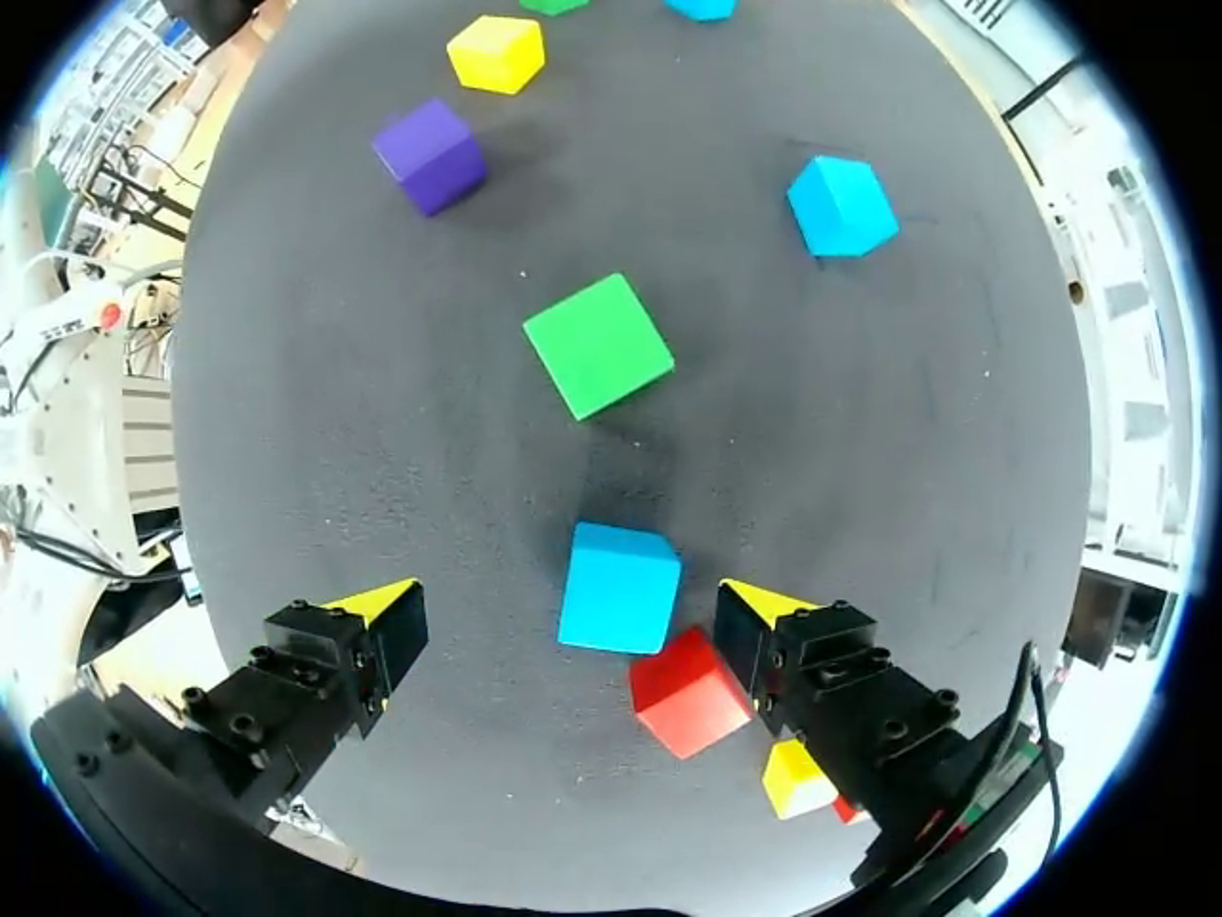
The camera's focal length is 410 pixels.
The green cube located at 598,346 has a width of 0.030 m.
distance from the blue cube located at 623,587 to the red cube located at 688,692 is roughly 0.042 m
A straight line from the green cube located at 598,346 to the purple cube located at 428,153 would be 0.092 m long.
